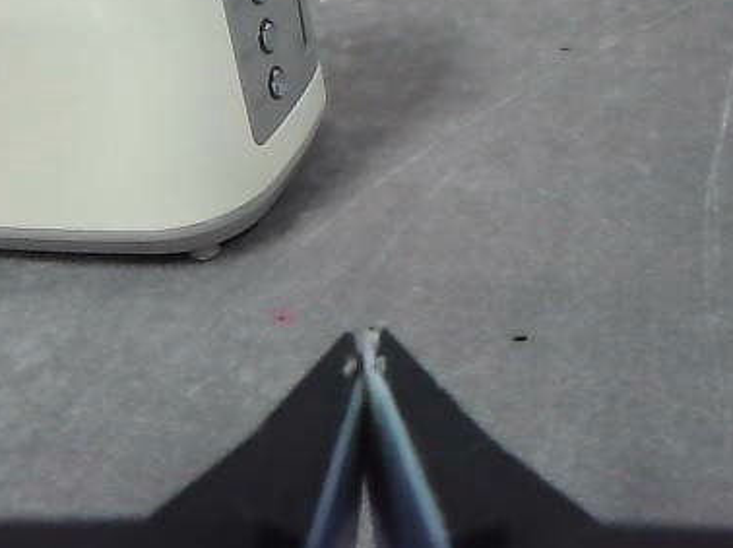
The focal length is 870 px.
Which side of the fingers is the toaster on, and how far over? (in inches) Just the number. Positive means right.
-4.7
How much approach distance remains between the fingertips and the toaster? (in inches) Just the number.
7.9
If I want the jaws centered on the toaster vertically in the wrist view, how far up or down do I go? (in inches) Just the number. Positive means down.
-0.6
